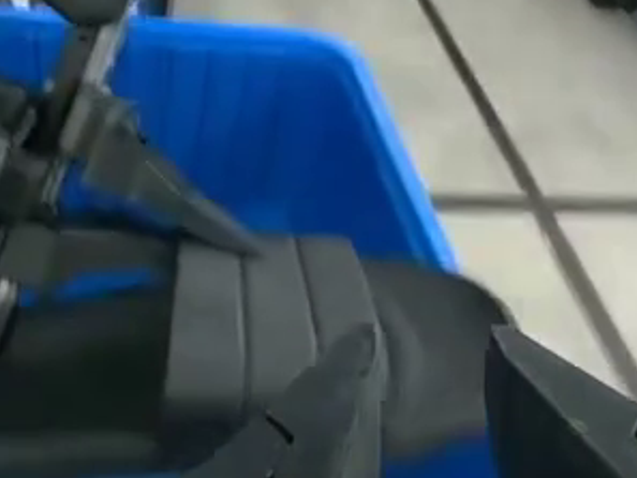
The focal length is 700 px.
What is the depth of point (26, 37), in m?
0.499
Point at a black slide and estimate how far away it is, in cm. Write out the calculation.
Location: (121, 386)
Edge pixels: (156, 251), (170, 469)
Apparent span = sqrt((170 - 156)^2 + (469 - 251)^2) = 218 px
Physical span ≈ 8.0 cm
Depth = focal length * physical span / apparent span = 700 * 8.0 / 218 = 25.7 cm
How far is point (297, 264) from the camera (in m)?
0.282
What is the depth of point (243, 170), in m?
0.657
